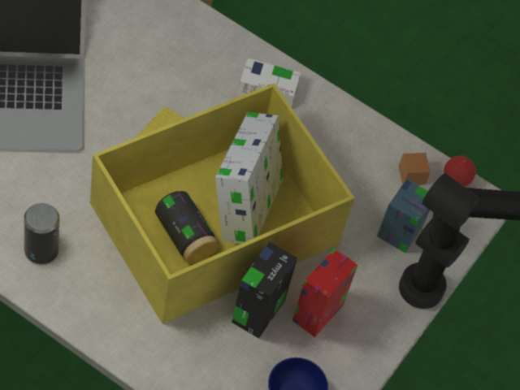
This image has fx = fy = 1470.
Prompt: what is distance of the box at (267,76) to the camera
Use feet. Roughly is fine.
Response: About 10 ft.

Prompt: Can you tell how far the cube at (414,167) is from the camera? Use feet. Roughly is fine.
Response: About 10 ft.

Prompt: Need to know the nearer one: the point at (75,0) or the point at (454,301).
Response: The point at (75,0).

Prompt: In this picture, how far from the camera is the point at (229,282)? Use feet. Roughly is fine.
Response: About 9 ft.

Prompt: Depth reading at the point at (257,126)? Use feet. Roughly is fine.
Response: About 9 ft.

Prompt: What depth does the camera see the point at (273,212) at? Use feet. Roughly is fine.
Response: About 10 ft.

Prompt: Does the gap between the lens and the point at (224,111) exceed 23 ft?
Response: No.

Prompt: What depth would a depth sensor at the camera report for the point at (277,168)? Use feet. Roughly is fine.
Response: About 10 ft.

